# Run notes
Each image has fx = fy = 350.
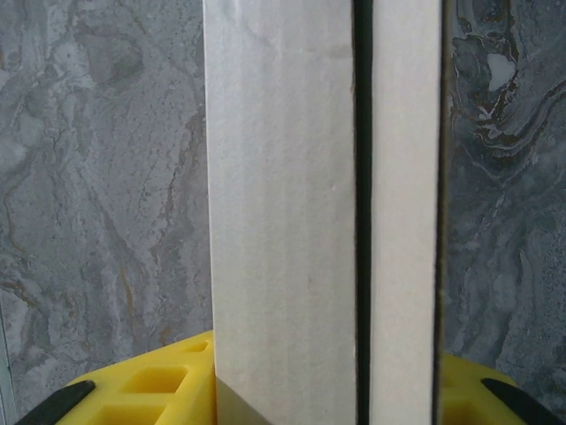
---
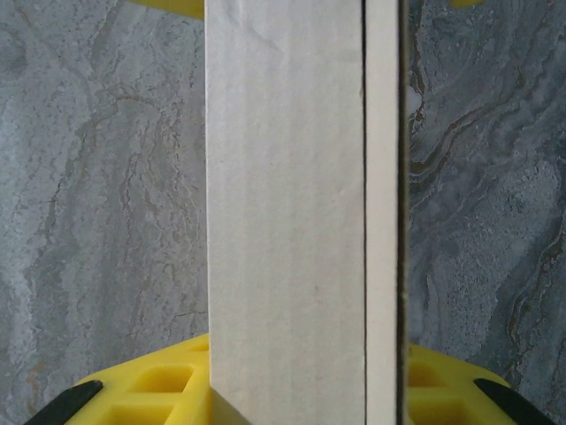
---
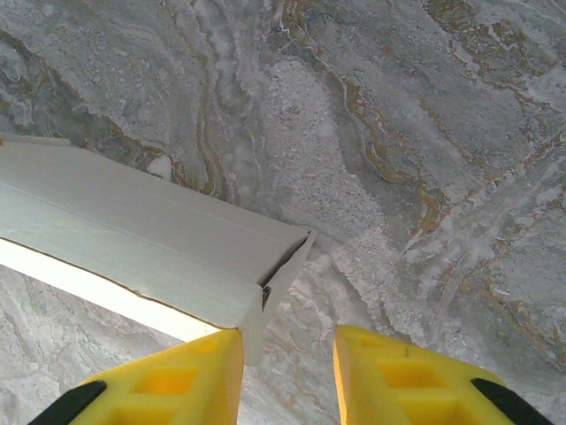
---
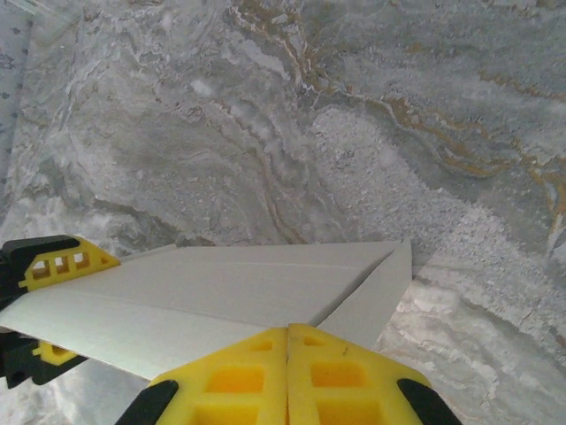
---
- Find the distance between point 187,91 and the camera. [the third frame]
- 26.9 cm.
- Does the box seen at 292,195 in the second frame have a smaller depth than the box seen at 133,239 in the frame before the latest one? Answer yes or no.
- Yes.
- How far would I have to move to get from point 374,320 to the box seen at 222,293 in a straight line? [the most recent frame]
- 6.8 cm.
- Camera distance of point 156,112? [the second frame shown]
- 17.6 cm.
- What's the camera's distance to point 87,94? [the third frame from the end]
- 16.7 cm.
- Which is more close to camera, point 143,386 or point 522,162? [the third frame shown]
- Point 143,386.
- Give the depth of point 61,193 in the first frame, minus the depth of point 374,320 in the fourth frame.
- 2.6 cm.
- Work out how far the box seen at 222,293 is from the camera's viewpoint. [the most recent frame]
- 14.5 cm.
